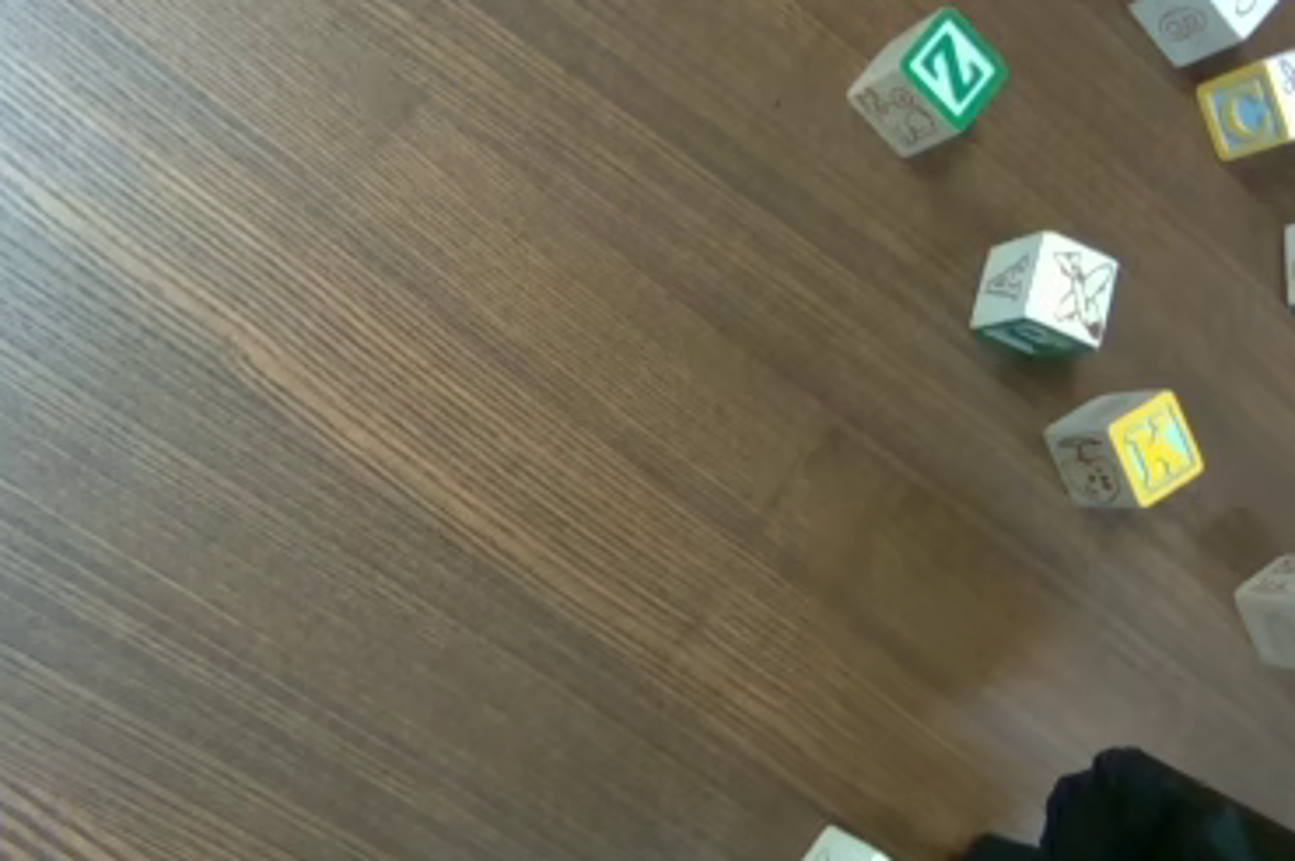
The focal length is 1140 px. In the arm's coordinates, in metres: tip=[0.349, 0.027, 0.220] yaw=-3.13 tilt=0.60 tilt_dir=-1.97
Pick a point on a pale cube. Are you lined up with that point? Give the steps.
Pale cube: at (1044, 281)
Going straight down, the gripper lands at: (306, 603)
Gap right in the image ≈ 0.224 m
Gap up in the image ≈ 0.099 m
Image right, in the arm's axes = (cos(yaw), sin(yaw)) = (cos(-3.13), sin(-3.13)) = (-1.000, -0.012)
Image up, in the arm's axes = (-sin(yaw), cos(yaw)) = (0.012, -1.000)
Move = gap right × image right + gap up × image up = 0.224 × (-1.000, -0.012) + 0.099 × (0.012, -1.000) = (-0.223, -0.102) m
Target = tip + move = (0.349, 0.027) + (-0.223, -0.102) = (0.126, -0.075) m
Length of the move = √((-0.223)² + (-0.102)²) = 0.245 m
Lined up (within 0.02 m)? 0.245 ≥ 0.02, so no
